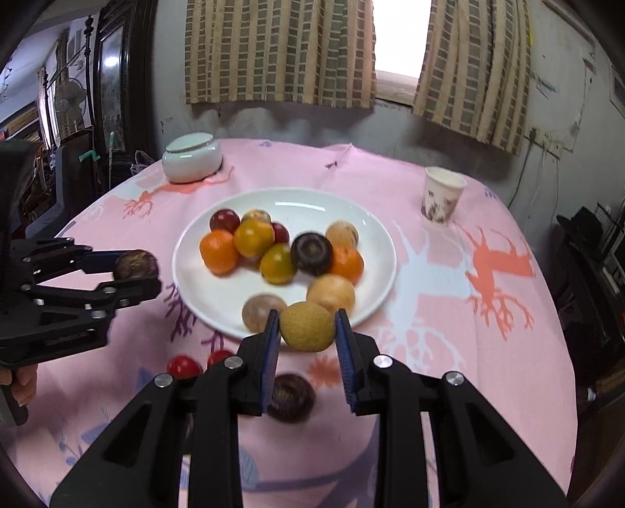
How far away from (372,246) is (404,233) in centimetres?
8.0

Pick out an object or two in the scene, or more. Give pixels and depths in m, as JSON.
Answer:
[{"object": "dark fruit", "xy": [290, 396], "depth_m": 0.154}, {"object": "tan-yellow round fruit", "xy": [307, 326], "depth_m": 0.108}]

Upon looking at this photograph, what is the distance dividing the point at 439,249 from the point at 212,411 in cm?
33.1

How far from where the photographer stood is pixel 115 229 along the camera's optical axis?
31.0 centimetres

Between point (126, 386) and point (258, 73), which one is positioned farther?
point (258, 73)

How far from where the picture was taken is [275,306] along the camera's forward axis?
0.19 m

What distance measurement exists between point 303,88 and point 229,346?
2.736 feet

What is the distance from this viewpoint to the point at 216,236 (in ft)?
0.78

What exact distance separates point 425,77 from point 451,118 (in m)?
0.17

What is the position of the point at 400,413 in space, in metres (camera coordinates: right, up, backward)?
(0.024, -0.043, -0.052)

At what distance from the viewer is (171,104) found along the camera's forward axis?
40.20 inches

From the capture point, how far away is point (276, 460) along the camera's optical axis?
0.13 metres

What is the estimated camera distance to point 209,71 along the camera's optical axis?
78.4 cm

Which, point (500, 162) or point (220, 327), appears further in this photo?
point (500, 162)

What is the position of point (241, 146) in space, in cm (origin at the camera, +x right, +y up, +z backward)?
(-18.9, 28.7, -57.7)

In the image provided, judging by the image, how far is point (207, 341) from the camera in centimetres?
19.6

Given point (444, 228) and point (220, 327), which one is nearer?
point (220, 327)

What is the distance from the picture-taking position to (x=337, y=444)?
0.14 m
